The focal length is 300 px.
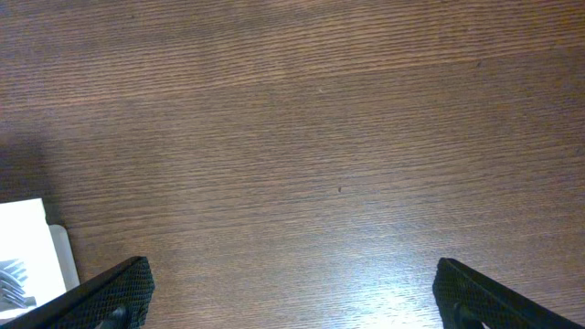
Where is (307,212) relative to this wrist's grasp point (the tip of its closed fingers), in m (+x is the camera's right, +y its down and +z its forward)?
(0.014, 0.003, 0.133)

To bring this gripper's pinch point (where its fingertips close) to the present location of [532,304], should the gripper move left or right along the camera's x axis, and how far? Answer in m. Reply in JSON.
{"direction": "right", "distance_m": 0.053}

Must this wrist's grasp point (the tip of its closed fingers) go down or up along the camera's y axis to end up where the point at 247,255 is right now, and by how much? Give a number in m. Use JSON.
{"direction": "down", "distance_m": 0.036}

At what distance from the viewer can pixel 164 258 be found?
22.8cm

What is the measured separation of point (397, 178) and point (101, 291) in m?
0.20

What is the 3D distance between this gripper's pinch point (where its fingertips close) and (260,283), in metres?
0.15

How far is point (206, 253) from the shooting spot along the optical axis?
229mm

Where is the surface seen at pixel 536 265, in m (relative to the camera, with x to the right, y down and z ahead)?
(0.199, 0.083, 0.238)

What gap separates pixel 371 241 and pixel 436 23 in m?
0.17

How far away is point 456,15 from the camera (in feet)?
0.71

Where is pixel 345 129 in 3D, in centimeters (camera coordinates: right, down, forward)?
(4.2, -2.5, 22.2)

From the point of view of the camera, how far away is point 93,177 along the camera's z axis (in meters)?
0.22

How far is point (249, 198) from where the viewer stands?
22.5cm

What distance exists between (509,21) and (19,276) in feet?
1.21

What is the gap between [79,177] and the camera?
0.22 metres

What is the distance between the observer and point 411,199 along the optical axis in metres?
0.23

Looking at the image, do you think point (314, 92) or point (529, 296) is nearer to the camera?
point (314, 92)

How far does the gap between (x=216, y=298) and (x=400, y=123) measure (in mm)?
197

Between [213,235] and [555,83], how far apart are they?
0.28m

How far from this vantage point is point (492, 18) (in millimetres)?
217

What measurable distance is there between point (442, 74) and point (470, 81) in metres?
0.02

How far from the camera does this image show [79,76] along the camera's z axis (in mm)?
213

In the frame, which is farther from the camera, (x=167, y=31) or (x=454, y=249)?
(x=454, y=249)

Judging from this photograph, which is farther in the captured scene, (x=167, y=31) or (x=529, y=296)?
(x=529, y=296)

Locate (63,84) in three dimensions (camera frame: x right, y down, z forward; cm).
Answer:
(-16.4, -5.7, 21.3)
